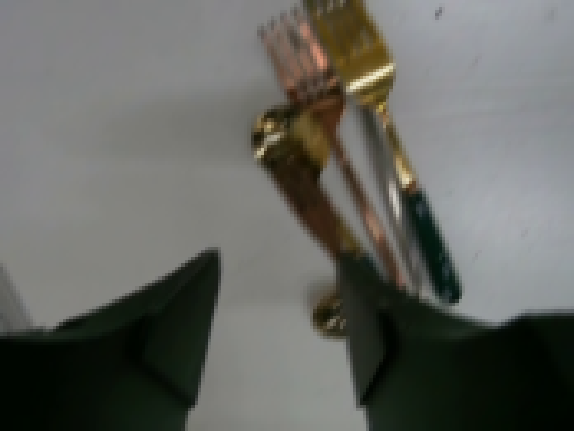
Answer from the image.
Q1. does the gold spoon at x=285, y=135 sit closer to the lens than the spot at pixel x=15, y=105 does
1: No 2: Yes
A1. 2: Yes

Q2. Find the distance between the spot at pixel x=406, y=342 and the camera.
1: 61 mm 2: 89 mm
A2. 1: 61 mm

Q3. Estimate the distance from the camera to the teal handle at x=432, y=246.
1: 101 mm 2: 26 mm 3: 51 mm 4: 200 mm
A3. 4: 200 mm

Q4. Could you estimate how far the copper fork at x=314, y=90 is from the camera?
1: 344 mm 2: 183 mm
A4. 2: 183 mm

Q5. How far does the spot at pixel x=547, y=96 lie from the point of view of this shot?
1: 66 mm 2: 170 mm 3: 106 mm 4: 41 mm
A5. 2: 170 mm

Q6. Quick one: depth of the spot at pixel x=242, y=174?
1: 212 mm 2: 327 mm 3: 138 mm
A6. 1: 212 mm

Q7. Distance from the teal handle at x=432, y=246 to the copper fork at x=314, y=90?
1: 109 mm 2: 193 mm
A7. 1: 109 mm

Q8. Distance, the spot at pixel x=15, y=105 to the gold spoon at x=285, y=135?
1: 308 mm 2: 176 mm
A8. 2: 176 mm

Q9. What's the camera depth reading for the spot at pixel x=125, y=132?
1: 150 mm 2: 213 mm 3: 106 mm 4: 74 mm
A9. 2: 213 mm

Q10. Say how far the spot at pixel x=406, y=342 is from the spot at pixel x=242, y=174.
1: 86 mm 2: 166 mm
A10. 2: 166 mm

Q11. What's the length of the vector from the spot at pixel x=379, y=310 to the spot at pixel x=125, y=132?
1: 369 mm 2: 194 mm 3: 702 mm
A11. 2: 194 mm

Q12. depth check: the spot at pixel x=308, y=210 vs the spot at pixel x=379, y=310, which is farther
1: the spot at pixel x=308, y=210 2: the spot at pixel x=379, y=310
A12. 1: the spot at pixel x=308, y=210

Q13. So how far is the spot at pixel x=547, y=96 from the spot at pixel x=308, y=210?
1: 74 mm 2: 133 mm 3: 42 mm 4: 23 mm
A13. 2: 133 mm

